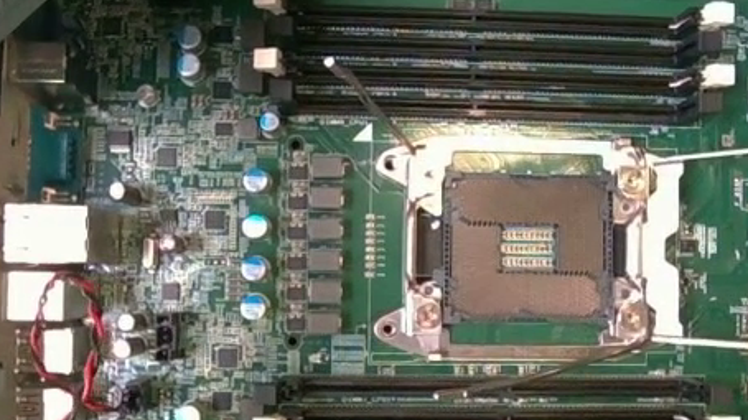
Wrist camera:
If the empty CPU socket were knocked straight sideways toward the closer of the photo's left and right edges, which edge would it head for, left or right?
Right
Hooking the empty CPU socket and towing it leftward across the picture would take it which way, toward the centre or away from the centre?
Toward the centre
